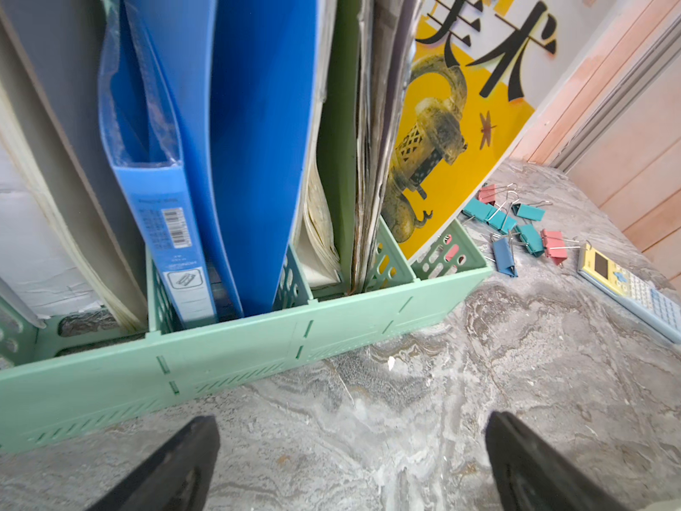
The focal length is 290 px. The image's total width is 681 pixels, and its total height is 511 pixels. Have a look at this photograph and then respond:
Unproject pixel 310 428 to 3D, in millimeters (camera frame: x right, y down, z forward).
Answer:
(-21, 118, 207)

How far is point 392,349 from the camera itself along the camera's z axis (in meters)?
0.262

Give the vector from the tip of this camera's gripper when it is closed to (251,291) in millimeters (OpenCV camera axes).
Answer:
(-58, -32, 84)

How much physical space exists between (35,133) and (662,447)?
0.527 metres

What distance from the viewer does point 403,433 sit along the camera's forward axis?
221 millimetres

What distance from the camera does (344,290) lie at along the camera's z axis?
0.897 feet

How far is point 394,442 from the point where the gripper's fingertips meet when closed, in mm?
151

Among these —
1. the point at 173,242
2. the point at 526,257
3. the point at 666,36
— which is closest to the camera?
the point at 173,242

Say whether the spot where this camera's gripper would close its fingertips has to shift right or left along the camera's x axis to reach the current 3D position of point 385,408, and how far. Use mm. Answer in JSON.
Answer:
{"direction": "right", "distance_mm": 33}

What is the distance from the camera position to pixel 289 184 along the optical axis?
4.78 inches

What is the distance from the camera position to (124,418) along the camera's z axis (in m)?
0.180

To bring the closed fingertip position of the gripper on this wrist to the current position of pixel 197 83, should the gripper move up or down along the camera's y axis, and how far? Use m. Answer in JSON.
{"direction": "up", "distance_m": 0.098}

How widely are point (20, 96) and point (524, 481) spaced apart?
0.614ft

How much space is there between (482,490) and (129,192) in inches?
11.16

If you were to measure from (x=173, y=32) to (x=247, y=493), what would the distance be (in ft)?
0.725

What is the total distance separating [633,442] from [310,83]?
1.384ft

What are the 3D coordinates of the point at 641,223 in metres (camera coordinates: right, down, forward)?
(0.618, -0.062, 0.563)

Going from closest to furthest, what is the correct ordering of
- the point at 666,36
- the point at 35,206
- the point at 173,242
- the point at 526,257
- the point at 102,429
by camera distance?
the point at 173,242 → the point at 35,206 → the point at 102,429 → the point at 526,257 → the point at 666,36

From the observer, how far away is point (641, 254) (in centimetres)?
53.3

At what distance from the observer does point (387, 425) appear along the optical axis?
22.1 centimetres

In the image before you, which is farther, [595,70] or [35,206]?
[595,70]

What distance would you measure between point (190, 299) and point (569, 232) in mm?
601

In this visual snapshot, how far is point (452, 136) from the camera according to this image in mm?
232

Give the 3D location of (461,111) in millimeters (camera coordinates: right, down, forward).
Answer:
(95, -105, 223)

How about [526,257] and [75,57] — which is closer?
[75,57]

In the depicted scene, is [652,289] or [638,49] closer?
[652,289]

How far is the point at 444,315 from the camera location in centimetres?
28.0
